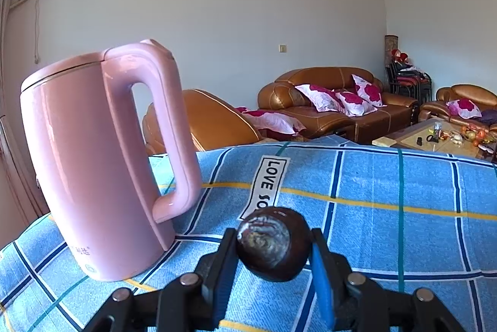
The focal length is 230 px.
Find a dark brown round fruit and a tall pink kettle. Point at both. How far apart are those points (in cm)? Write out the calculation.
Dark brown round fruit: pixel (274, 238), depth ≈ 10.4 cm
Tall pink kettle: pixel (111, 214), depth ≈ 17.3 cm
Gap in the image plane ≈ 14.7 cm
Depth gap = 17.3 − 10.4 = 6.9 cm
Total distance = √(gap in the image plane² + depth gap²) = √(14.7² + 6.9²) = 16.2 cm
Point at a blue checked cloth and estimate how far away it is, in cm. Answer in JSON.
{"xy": [411, 218], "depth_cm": 21.7}
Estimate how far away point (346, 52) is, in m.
2.943
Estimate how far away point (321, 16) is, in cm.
250.2
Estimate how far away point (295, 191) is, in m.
0.260
